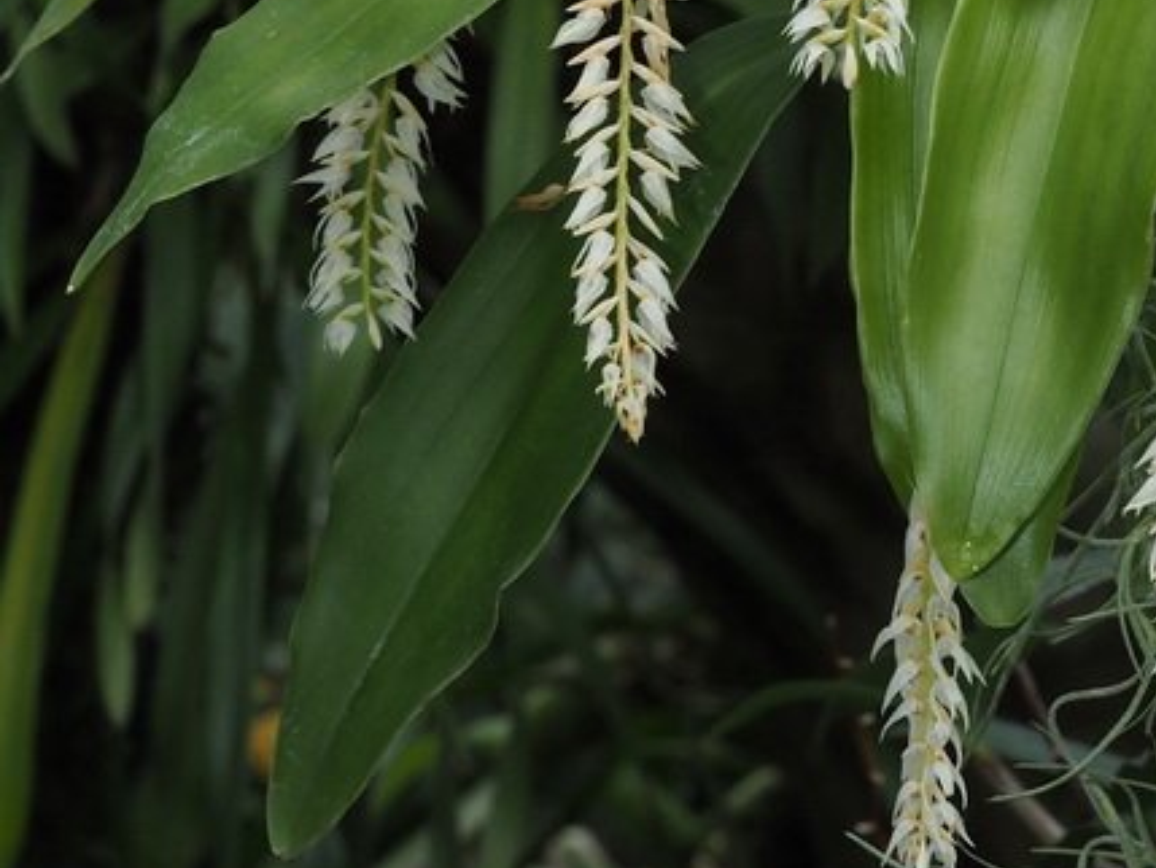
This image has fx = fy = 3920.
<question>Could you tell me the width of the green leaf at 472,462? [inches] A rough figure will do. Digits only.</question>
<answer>2</answer>
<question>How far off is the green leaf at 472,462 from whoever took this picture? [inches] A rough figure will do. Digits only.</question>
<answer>32</answer>
